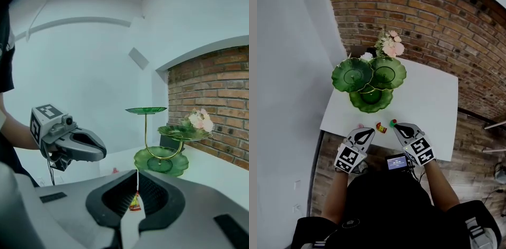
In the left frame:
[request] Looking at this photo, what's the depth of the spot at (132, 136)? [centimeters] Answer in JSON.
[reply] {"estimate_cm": 83.3}
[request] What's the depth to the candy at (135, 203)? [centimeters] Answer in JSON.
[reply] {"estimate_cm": 17.1}
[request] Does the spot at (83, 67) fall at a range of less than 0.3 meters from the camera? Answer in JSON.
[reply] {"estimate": false}
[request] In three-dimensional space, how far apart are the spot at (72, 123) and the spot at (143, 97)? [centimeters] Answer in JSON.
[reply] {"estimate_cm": 74.3}
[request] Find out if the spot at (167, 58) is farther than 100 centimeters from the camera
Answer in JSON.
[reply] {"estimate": false}
